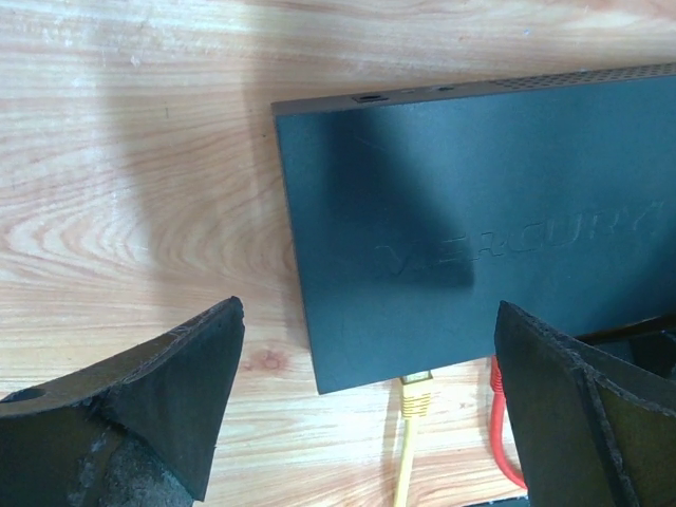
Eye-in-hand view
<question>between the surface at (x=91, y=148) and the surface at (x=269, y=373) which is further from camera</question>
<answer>Probably the surface at (x=269, y=373).</answer>
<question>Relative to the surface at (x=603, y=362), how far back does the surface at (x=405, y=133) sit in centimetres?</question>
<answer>Just about 3.9 cm.</answer>
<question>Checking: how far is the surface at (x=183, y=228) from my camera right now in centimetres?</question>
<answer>Maybe 15.7 cm.</answer>
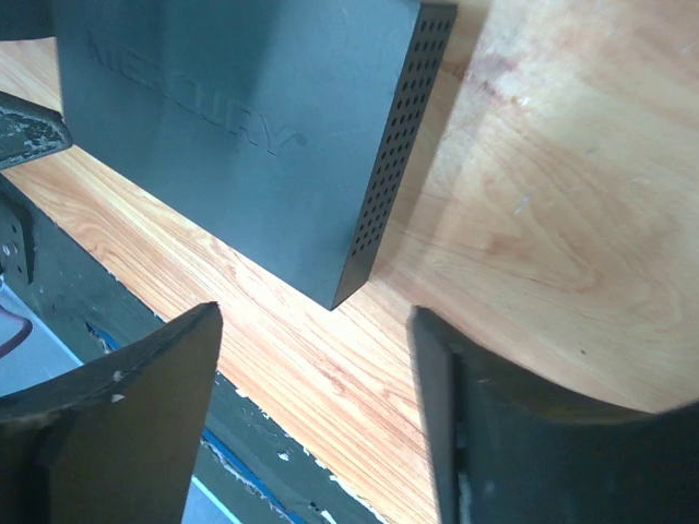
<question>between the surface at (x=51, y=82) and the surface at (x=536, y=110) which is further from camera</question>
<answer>Probably the surface at (x=51, y=82).</answer>
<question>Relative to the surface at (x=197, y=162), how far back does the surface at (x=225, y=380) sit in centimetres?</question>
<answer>Just about 9.3 cm.</answer>
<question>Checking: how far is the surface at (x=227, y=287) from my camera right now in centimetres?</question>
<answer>Maybe 23.3 cm.</answer>
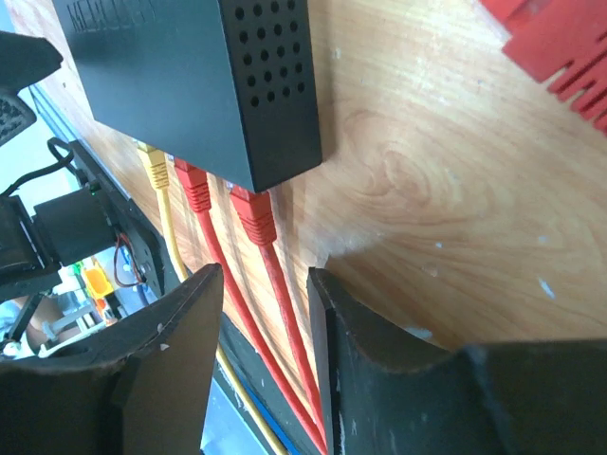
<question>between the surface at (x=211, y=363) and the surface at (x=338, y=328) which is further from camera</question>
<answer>Probably the surface at (x=211, y=363).</answer>
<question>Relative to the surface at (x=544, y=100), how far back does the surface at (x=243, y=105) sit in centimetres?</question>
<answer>Just about 2.9 cm.</answer>
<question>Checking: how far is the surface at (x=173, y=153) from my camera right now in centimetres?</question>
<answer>Maybe 14.5 cm.</answer>
